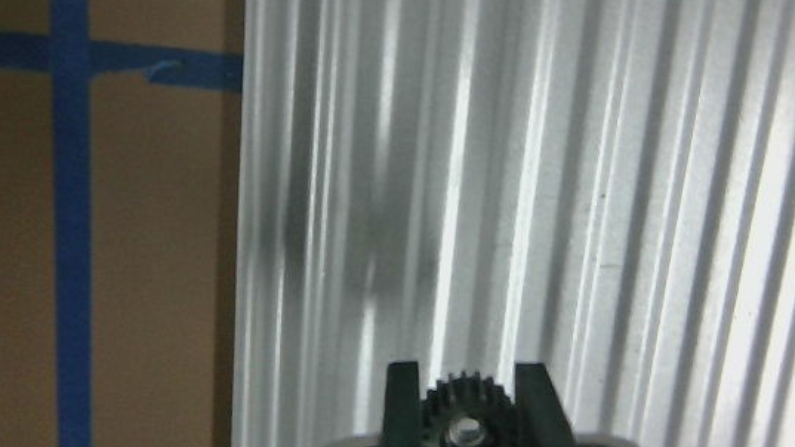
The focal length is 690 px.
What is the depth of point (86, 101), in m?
0.18
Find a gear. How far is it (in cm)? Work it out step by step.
Location: (470, 424)
Edges: (424, 427), (516, 424)
Size in pixels = √((516 - 424)² + (427 - 424)²) = 92 px
Real size ≈ 1.8 cm
Depth = focal length · real size / size in pixels = 690 · 1.8 / 92 = 13.5 cm
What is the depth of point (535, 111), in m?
0.18
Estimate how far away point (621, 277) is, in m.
0.19
